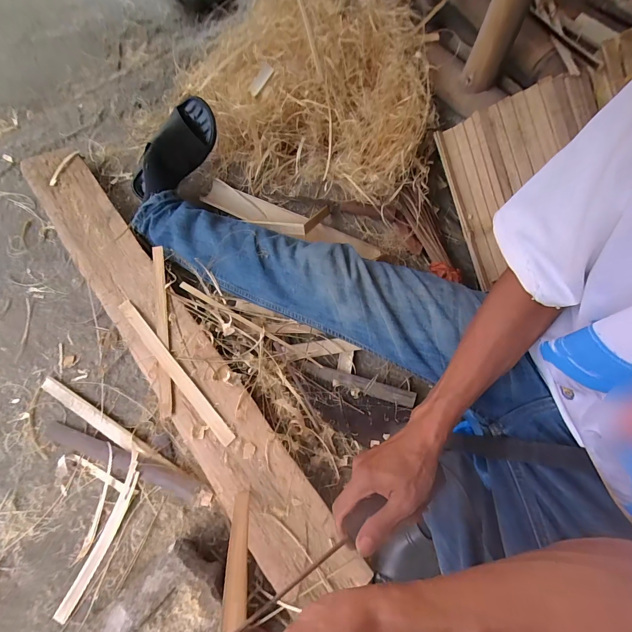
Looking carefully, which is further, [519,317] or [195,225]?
[195,225]

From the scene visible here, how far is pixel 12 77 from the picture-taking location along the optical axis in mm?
974

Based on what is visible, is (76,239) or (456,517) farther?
(76,239)

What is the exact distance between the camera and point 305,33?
26.79 inches

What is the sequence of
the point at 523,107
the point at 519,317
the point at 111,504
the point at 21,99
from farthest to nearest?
the point at 21,99 > the point at 111,504 > the point at 523,107 > the point at 519,317

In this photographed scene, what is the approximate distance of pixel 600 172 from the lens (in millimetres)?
228

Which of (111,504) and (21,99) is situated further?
(21,99)

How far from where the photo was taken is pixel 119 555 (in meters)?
0.561

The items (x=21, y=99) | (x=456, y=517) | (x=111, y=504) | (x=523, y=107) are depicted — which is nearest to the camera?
(x=456, y=517)

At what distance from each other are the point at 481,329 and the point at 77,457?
2.308 feet

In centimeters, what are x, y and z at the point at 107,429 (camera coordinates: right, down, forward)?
(-37.8, 20.5, 61.0)

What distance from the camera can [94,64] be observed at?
97.0 centimetres

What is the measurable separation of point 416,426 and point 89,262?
0.684m

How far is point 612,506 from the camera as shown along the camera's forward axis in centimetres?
30.3

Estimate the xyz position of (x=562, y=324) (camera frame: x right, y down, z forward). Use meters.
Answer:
(0.272, 0.008, 0.341)

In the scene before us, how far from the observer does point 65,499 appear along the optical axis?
588 millimetres

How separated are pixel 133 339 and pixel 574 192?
0.679 metres

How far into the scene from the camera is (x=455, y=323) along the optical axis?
1.468 feet

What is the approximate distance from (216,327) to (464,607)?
535mm

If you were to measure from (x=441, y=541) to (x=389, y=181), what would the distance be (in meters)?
0.637

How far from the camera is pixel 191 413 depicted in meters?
0.576

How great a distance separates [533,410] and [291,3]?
102.1 cm

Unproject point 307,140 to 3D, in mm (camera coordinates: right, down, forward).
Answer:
(-18, -422, 742)
